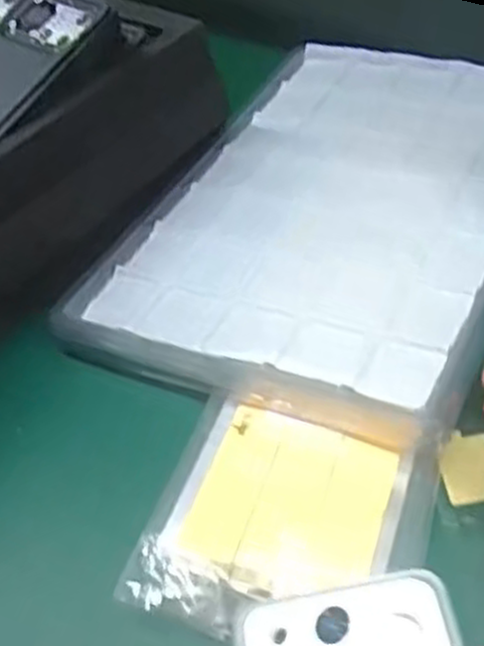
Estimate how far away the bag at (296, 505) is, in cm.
35.1
